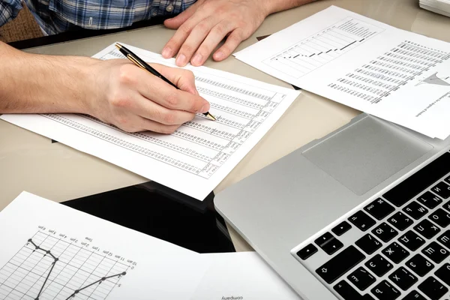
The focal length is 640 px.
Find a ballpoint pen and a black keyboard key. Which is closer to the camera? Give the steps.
Ballpoint pen: pixel (150, 70), depth ≈ 63.3 cm
Black keyboard key: pixel (340, 264), depth ≈ 49.5 cm
Compare the depths: 49.5 < 63.3
Closer to the camera: black keyboard key
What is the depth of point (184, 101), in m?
0.614
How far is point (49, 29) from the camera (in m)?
0.932
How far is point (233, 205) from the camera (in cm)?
55.3
